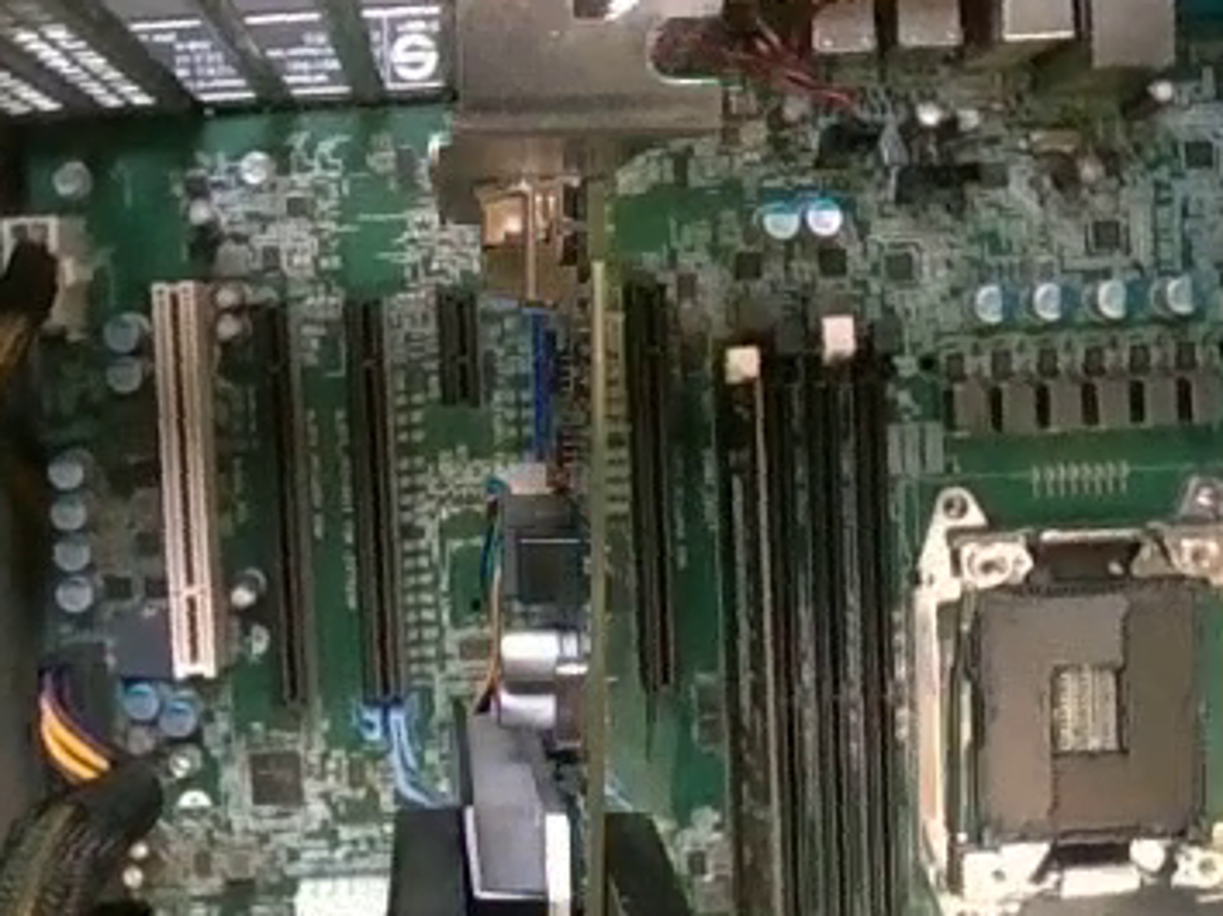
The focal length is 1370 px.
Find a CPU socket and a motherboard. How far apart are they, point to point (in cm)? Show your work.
CPU socket: pixel (1089, 658), depth ~ 29.9 cm
Motherboard: pixel (1034, 537), depth ~ 29.5 cm
Gap across the image ~ 3.1 cm
Depth gap = 29.9 - 29.5 = 0.4 cm
Distance = sqrt(gap across the image**2 + depth gap**2) = sqrt(3.1**2 + 0.4**2) = 3.1 cm
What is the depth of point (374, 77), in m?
0.28
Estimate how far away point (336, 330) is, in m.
0.30
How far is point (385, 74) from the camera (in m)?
0.28
